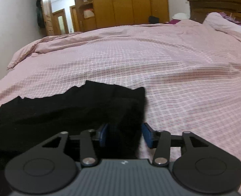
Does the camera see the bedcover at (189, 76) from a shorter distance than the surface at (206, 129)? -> Nope
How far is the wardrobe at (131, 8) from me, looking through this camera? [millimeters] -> About 2136 millimetres
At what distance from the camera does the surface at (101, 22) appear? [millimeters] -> About 2291 millimetres
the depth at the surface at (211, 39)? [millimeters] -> About 578 millimetres
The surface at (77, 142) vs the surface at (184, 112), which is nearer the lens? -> The surface at (77, 142)
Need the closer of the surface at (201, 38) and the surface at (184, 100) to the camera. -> The surface at (184, 100)
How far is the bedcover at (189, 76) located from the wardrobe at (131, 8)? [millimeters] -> About 2645 millimetres
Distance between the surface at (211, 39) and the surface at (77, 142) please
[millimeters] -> About 906 millimetres
